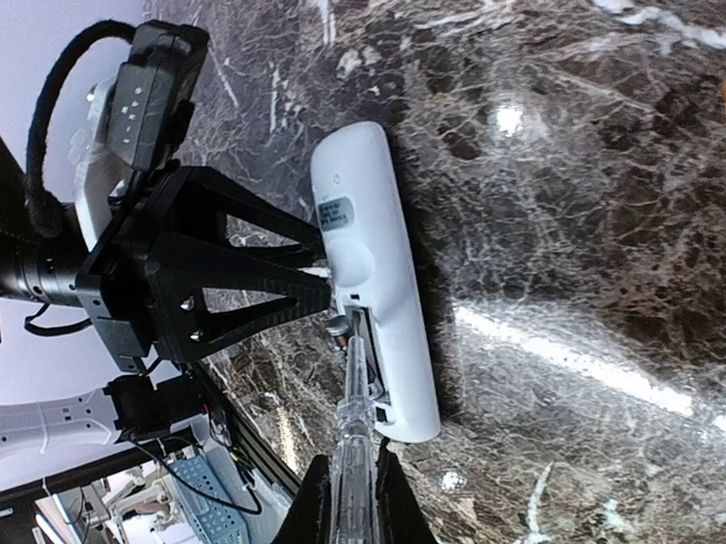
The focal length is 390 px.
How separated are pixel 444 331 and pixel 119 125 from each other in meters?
0.149

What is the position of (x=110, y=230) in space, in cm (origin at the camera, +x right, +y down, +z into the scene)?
(-10.3, -1.8, 14.3)

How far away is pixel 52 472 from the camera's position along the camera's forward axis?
1.778 feet

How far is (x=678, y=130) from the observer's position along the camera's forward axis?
73mm

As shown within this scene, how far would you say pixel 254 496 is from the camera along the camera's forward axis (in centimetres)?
46.3

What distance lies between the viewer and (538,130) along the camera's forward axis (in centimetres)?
10.6

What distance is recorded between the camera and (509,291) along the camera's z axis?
0.422 ft

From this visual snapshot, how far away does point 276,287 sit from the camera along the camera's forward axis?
16.1 cm

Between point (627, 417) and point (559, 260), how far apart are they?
0.059 metres

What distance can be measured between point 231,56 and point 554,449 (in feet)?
0.998

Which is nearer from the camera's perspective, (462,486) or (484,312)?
(484,312)

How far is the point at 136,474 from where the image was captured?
3.443 ft

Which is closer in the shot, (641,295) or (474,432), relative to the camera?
(641,295)

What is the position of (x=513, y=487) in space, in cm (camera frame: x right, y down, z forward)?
(7.0, 9.4, 14.2)

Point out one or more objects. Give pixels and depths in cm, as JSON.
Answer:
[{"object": "white remote", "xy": [362, 226], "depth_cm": 14.8}, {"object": "bench", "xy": [568, 226], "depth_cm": 10.7}]

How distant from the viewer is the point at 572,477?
11.9 cm

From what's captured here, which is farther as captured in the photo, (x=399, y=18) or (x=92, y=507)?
(x=92, y=507)

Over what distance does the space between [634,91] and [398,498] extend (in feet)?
0.383
